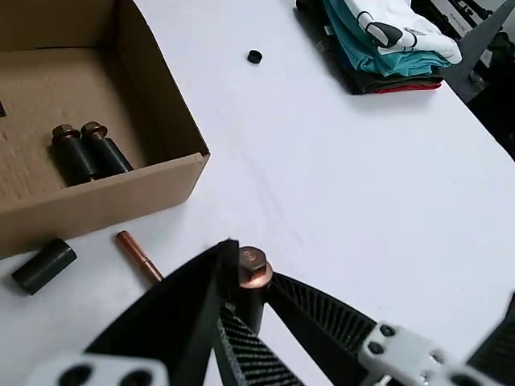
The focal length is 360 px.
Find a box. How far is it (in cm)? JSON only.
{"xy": [113, 202], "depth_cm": 23.6}
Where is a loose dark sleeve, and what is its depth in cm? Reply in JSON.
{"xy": [44, 266], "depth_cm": 22.6}
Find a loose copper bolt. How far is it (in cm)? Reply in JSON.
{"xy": [138, 256], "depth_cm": 25.5}
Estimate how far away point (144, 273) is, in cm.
25.4
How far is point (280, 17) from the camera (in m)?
0.474
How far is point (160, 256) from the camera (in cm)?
26.8
